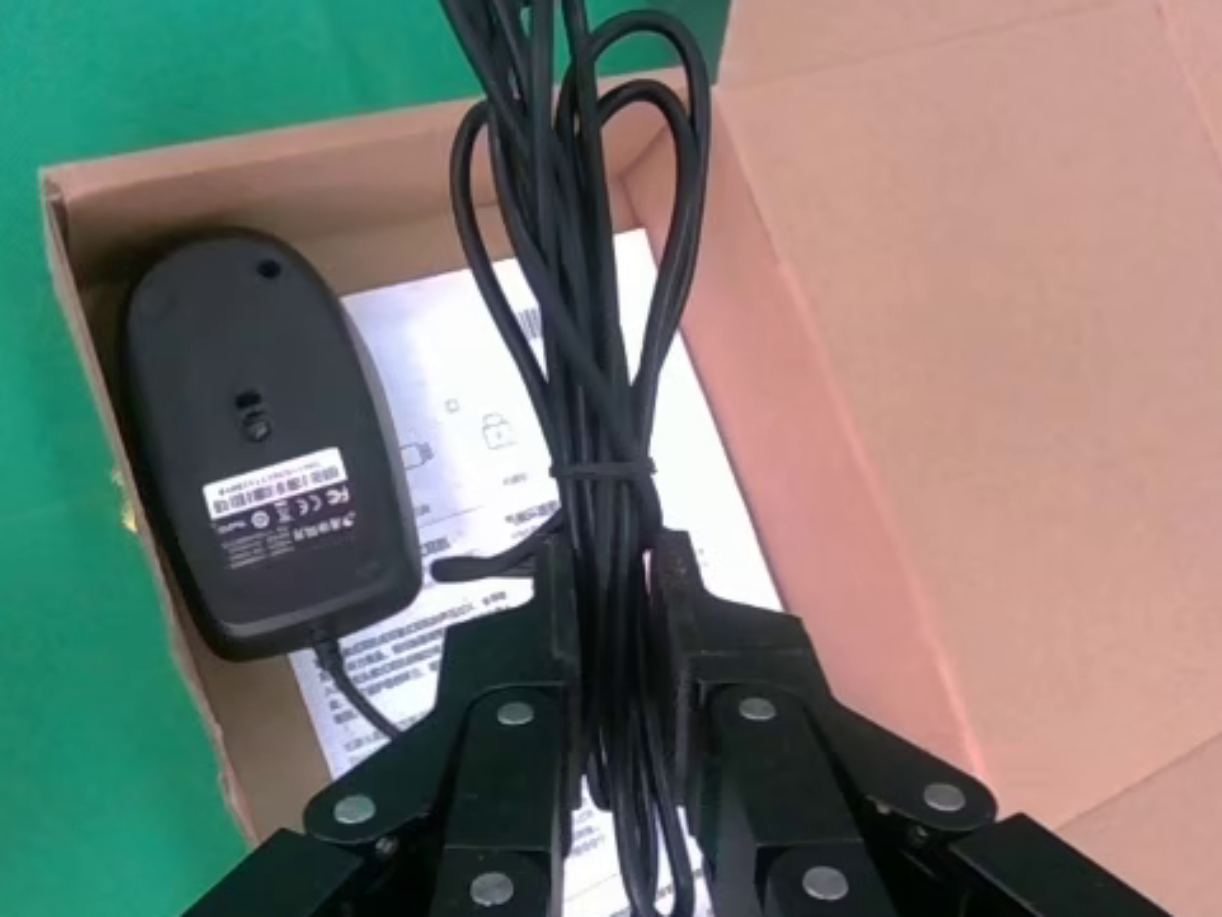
- Give the pixel coordinates of a white sheet.
- <476, 361>
- Point to a mouse.
- <262, 450>
